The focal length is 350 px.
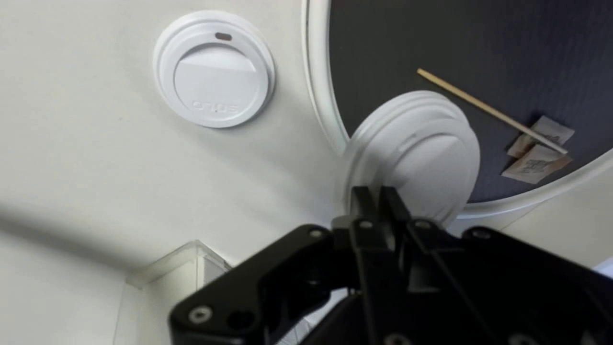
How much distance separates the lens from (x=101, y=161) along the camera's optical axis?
295 millimetres

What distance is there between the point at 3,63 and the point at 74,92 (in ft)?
0.138

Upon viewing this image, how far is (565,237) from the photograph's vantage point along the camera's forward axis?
1.525ft

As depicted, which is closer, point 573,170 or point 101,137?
point 101,137

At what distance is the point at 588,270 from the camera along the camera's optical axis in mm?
103

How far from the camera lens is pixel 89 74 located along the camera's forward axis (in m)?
0.250

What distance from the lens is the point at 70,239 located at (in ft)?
1.113

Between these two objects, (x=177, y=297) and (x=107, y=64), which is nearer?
(x=107, y=64)

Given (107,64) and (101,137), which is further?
(101,137)

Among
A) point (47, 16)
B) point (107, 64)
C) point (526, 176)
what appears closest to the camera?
point (47, 16)

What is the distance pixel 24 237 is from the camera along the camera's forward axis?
0.325 metres

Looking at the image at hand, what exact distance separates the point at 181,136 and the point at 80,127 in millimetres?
74

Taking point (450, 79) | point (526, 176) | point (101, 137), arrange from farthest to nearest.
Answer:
point (526, 176)
point (450, 79)
point (101, 137)

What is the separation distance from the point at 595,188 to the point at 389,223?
479 mm

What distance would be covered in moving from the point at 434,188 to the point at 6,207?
1.132 feet

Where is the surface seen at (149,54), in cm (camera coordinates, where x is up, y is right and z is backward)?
(8.5, -11.3, -25.0)

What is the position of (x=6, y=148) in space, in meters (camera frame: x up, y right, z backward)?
(0.020, -0.232, -0.269)

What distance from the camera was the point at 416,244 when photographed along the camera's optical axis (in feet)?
0.378

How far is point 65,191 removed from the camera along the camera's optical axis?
1.001ft

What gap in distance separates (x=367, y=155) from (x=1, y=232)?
1.117ft

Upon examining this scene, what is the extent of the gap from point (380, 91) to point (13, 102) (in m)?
0.275

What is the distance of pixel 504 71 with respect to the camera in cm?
31.1

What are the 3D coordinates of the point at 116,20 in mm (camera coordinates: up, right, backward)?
(102, -128, -233)
